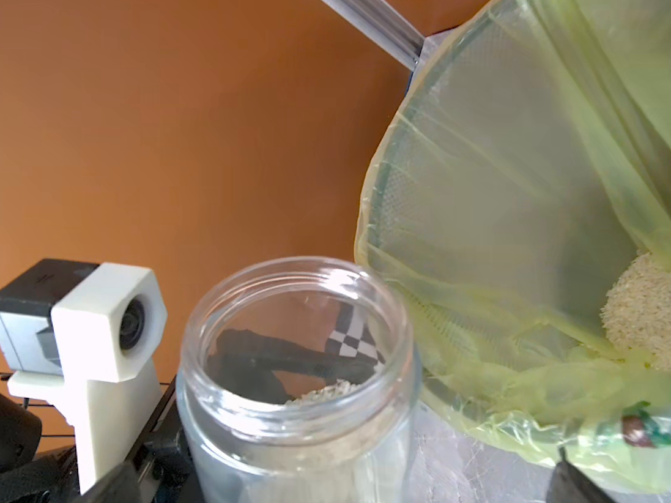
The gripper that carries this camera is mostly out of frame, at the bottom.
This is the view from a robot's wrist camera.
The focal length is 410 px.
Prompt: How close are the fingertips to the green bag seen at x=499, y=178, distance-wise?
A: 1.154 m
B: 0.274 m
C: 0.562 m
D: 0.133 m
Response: B

